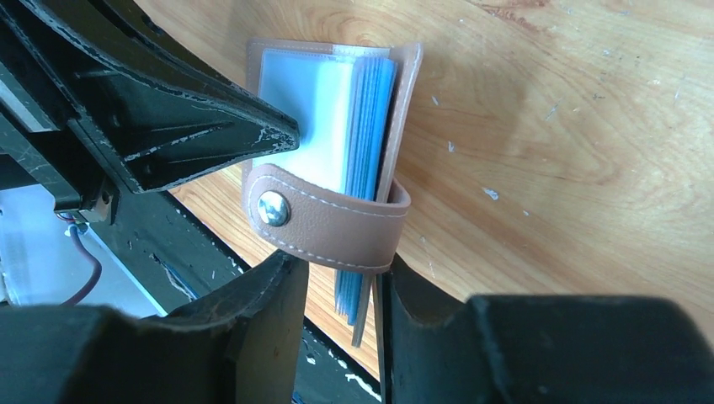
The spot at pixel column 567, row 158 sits 134 millimetres from the camera.
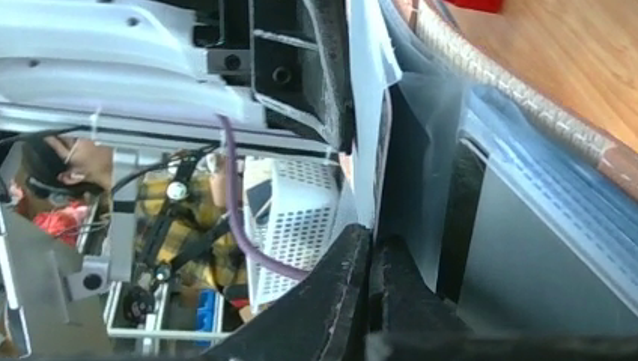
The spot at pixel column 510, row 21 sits 419 millimetres from the camera.
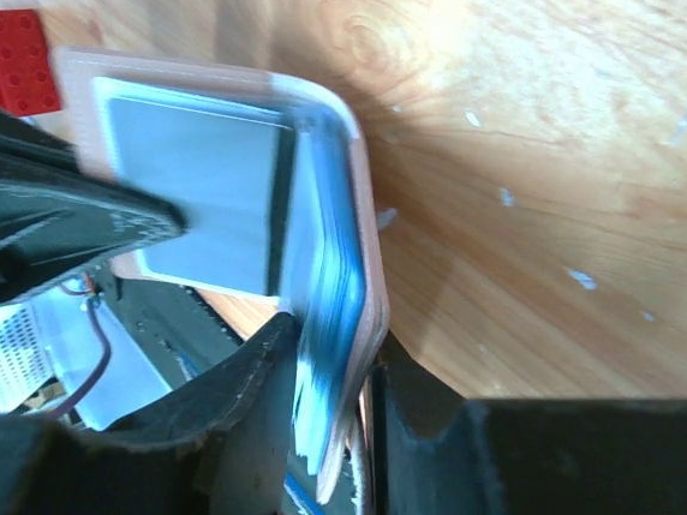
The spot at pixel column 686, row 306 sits 105 millimetres from the camera.
